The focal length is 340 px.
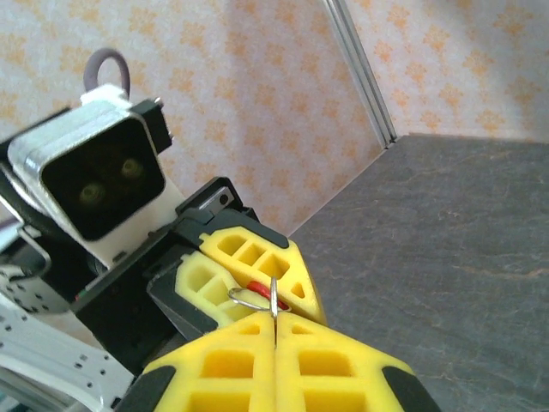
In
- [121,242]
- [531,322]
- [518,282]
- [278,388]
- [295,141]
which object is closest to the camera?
[278,388]

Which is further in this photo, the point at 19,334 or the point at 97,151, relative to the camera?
the point at 19,334

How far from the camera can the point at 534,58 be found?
0.543 m

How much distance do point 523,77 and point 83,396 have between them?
822 mm

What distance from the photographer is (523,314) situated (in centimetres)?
40.0

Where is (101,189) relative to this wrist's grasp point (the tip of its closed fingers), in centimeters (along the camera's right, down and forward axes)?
(-6.7, -4.0, 3.3)

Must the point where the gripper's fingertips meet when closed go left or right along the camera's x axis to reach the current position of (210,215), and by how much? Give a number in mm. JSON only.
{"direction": "left", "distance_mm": 33}

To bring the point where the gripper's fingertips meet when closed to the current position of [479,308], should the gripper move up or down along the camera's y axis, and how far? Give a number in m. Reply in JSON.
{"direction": "down", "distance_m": 0.102}

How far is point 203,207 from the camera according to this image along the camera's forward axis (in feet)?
0.607

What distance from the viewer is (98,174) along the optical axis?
0.404ft

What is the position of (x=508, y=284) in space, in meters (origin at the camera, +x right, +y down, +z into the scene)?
(0.303, 0.107, 0.437)

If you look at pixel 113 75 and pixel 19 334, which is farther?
pixel 113 75

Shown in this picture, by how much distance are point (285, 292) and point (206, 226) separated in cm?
5.2

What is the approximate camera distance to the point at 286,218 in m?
0.871

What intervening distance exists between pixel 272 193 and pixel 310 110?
0.227 metres

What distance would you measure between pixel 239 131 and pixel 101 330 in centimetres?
65.7

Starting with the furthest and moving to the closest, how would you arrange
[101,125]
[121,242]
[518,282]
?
[518,282], [121,242], [101,125]

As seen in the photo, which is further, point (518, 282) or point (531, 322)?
point (518, 282)

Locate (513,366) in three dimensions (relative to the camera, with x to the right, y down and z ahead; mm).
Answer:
(259, 179, 365)

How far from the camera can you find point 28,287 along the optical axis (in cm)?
23.8

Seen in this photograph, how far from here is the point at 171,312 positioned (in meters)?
0.128

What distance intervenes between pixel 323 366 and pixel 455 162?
28.26 inches

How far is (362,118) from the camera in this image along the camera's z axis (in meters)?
0.908

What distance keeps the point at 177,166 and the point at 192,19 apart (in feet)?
0.978

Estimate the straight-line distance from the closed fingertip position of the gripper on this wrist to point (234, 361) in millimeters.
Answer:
23

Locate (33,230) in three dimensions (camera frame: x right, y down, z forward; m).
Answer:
(-0.161, 0.018, 0.219)

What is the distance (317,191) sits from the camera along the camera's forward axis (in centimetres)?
89.6
